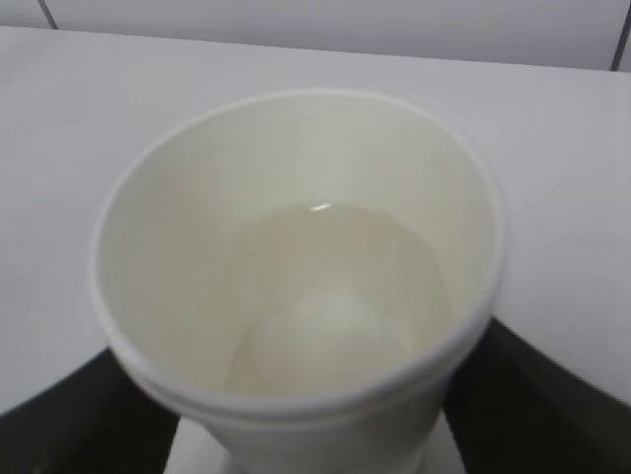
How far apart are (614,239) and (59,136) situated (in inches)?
11.14

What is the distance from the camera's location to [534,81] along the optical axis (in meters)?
0.256

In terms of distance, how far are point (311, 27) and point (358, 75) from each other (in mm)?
61

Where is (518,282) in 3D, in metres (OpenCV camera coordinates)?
(0.071, 0.022, 0.173)

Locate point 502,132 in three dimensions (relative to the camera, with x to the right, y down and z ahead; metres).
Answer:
(0.087, -0.041, 0.230)

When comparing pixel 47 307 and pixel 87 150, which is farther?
pixel 87 150

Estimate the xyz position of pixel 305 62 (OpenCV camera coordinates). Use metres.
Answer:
(-0.008, -0.098, 0.303)

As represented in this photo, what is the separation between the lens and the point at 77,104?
30.5 cm

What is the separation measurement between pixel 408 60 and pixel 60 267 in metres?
0.215

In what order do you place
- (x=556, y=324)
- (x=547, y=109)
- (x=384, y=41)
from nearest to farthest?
(x=556, y=324), (x=547, y=109), (x=384, y=41)

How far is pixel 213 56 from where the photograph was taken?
325 mm

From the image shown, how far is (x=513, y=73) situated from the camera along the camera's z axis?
263 millimetres

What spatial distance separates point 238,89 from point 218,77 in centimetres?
2.2

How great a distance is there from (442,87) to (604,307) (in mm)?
146

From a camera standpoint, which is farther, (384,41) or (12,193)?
(384,41)

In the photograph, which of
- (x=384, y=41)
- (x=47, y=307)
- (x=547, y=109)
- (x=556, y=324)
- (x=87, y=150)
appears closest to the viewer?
(x=556, y=324)

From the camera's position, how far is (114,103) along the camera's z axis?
0.300m

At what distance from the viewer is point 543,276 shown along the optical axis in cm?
17.3

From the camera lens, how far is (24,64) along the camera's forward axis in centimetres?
35.5

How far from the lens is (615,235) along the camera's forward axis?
18.1cm

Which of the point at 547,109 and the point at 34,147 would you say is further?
the point at 34,147

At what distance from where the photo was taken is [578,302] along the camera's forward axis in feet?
0.539

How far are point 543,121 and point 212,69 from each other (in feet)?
0.653
